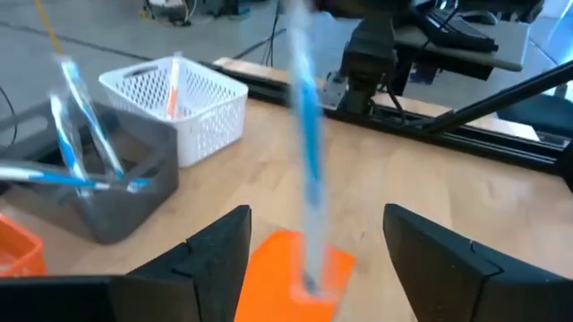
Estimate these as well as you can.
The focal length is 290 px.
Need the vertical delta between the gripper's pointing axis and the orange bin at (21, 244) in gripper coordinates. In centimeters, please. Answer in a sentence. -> Measured in the wrist cam image, the orange bin at (21, 244)'s vertical distance from the end effector's aim line is 9.9 cm down.
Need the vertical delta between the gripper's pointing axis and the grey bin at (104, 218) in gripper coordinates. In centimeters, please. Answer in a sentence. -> Measured in the wrist cam image, the grey bin at (104, 218)'s vertical distance from the end effector's aim line is 9.2 cm down.
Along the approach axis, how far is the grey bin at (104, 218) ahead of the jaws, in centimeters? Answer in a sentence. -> The grey bin at (104, 218) lies ahead of the gripper tips, along the gripper axis, by 15.1 cm.
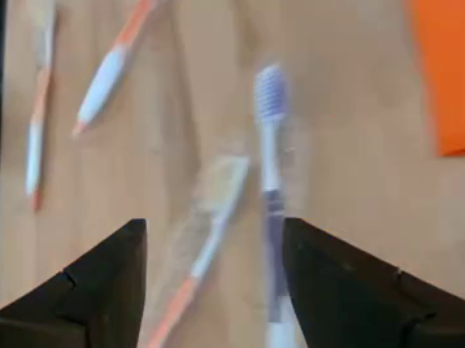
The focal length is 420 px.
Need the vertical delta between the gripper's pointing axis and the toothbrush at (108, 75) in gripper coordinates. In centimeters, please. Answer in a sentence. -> Measured in the wrist cam image, the toothbrush at (108, 75)'s vertical distance from the end effector's aim line is 1.0 cm up.
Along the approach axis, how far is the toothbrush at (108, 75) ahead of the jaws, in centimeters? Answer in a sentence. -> The toothbrush at (108, 75) lies ahead of the gripper tips, along the gripper axis, by 19.6 cm.
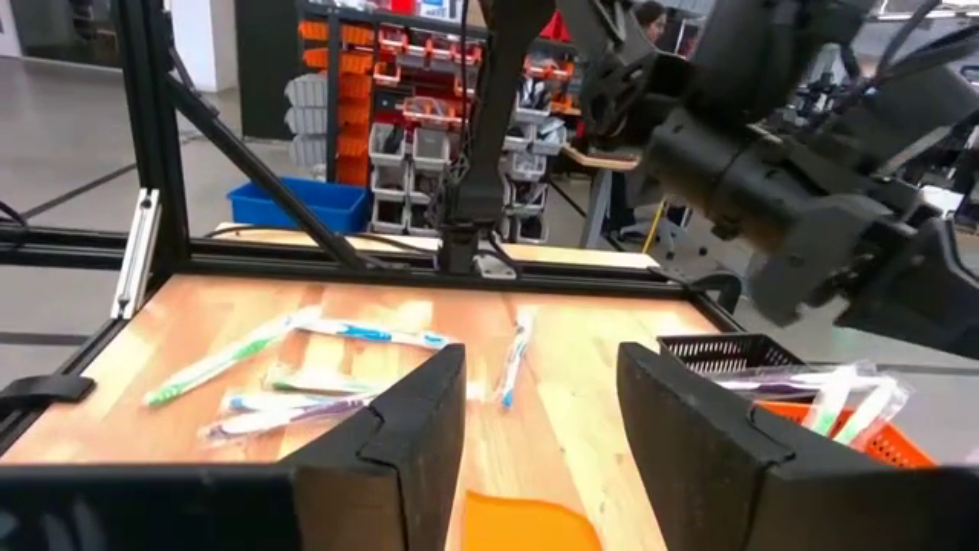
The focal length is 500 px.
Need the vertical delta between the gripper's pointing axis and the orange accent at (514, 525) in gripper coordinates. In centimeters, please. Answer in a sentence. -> Measured in the wrist cam image, the orange accent at (514, 525)'s vertical distance from the end effector's aim line is 23.7 cm down.
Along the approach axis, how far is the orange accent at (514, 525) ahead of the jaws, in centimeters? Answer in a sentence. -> The orange accent at (514, 525) lies ahead of the gripper tips, along the gripper axis, by 17.4 cm.
